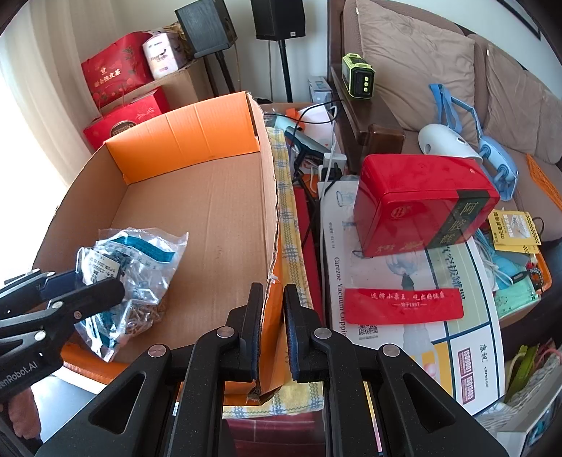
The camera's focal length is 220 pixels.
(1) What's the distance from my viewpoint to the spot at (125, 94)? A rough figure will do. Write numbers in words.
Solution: Fifty-two centimetres.
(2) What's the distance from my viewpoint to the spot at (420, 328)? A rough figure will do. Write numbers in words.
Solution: Twenty-two centimetres.
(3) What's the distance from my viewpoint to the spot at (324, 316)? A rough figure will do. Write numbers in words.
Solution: Twenty-six centimetres.
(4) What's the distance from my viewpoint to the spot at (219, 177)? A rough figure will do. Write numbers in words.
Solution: Twenty-eight centimetres.
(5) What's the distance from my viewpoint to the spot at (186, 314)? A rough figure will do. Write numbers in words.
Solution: Eighteen centimetres.
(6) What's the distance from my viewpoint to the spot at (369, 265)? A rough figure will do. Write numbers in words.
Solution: Twenty-eight centimetres.
